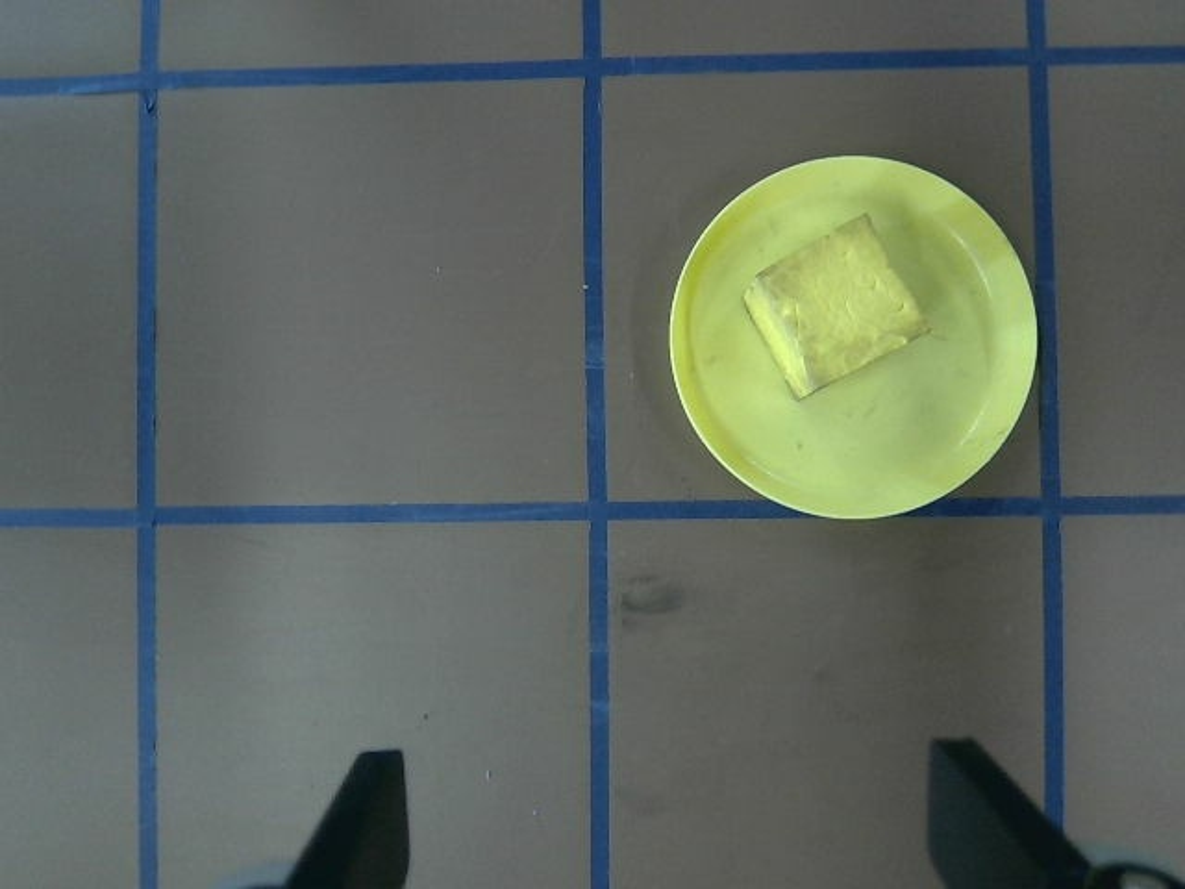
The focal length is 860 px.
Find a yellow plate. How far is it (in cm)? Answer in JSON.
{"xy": [885, 439], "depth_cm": 44.4}
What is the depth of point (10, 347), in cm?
46.3
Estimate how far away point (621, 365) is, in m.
0.45
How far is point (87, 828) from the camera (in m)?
0.46
